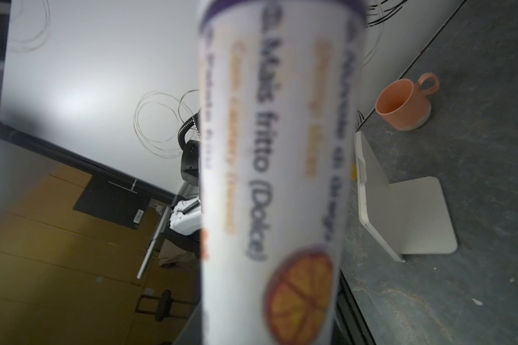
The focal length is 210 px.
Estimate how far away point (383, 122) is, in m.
0.618
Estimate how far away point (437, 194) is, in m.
0.423
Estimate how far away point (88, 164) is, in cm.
70.4
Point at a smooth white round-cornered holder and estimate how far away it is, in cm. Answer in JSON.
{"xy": [403, 213], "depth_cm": 46.5}
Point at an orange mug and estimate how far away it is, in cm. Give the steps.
Position in the image: (402, 111)
Endpoints: (393, 83), (430, 113)
Size in pixels = √((430 - 393)² + (113 - 83)²) = 48 px
Real size ≈ 10.8 cm
Depth = focal length · real size / size in pixels = 210 · 10.8 / 48 = 47.2 cm
